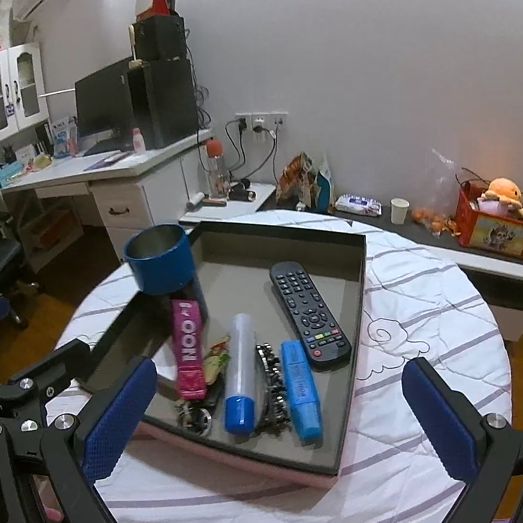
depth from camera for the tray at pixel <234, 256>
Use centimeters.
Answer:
Around 40.2 cm.
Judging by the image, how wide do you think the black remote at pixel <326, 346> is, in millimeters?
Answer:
40 mm wide.
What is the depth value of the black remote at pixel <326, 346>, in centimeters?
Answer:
The black remote at pixel <326, 346> sits about 26.3 cm away.
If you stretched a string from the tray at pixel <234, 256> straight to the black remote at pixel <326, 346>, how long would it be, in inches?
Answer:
approx 7.8 in
